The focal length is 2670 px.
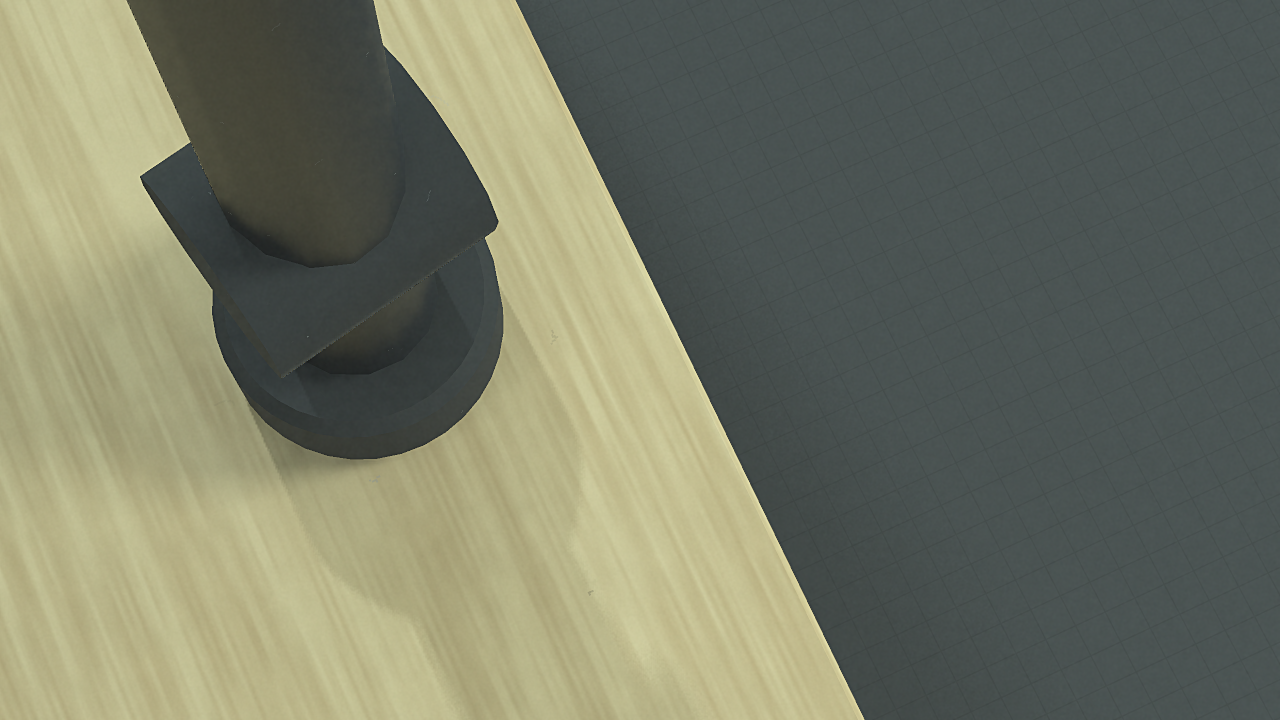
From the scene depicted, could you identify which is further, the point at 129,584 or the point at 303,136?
the point at 129,584

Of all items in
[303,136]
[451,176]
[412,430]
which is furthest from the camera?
[412,430]

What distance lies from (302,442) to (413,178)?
0.471ft

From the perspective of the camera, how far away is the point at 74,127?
33.34 inches

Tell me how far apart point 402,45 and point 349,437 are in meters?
0.141

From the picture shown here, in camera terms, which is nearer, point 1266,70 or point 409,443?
point 409,443

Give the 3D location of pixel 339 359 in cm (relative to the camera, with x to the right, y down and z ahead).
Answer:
(-8.7, 0.0, 77.2)

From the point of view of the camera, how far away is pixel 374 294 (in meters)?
0.702

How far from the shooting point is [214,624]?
0.802 metres

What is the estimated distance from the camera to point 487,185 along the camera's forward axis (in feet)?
2.757

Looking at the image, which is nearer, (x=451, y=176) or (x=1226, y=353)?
(x=451, y=176)

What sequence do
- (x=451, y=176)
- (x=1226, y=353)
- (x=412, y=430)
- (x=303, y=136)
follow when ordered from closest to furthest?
(x=303, y=136)
(x=451, y=176)
(x=412, y=430)
(x=1226, y=353)

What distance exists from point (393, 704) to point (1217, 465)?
3.227 feet

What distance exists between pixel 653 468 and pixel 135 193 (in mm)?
186

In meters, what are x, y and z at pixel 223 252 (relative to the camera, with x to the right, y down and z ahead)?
(-0.106, -0.027, 0.678)

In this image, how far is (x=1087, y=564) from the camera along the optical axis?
1659mm

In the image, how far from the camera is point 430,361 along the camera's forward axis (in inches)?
31.03

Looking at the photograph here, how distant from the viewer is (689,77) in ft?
5.743

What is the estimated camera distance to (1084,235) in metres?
1.719

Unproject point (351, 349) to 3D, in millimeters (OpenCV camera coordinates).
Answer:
(-82, -3, 762)

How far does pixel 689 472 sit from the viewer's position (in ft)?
2.672

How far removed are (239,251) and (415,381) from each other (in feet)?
0.387

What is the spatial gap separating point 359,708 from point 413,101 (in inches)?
7.97
